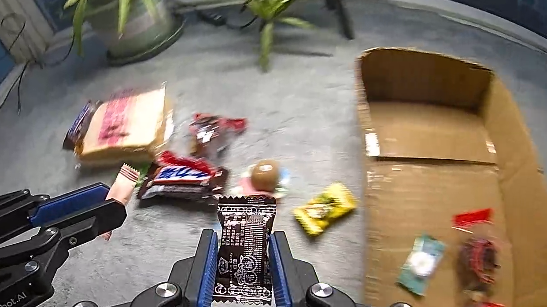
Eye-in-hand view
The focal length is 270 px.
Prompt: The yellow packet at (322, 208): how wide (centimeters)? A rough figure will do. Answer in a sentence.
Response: My estimate is 3 cm.

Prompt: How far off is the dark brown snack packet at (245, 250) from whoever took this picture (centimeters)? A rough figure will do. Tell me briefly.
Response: 12 cm from the camera.

